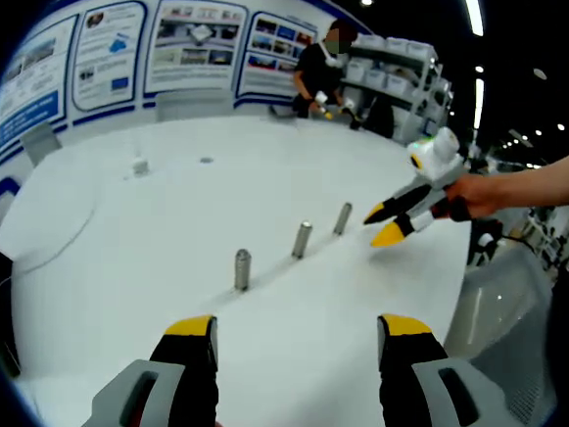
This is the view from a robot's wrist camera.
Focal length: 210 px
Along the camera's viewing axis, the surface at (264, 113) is 93.2 in out.
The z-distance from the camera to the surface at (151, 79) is 52.2 in.
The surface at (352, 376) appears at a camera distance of 5.9 in.
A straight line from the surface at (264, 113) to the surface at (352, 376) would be 104.2 in long.
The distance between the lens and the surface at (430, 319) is 8.3 in.
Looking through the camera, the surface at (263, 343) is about 6.8 in away.
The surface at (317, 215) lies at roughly 14.6 in from the camera.
